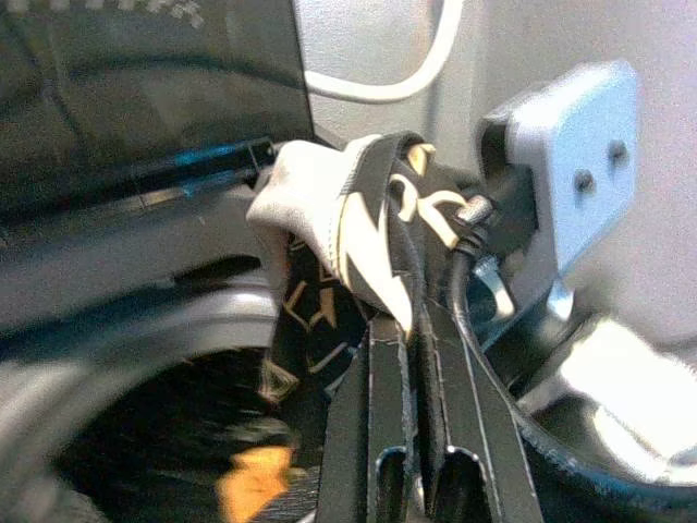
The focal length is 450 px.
Which is the far one, the garment at pixel (x=328, y=208) or point (x=479, y=422)?

The garment at pixel (x=328, y=208)

Can you tell me whether point (x=408, y=256) or point (x=49, y=35) is closer to the camera?

Point (x=408, y=256)

Need depth of point (x=448, y=348) from the camera.

About 76 mm

What's the distance from my viewpoint to point (x=3, y=491)?

About 356 mm

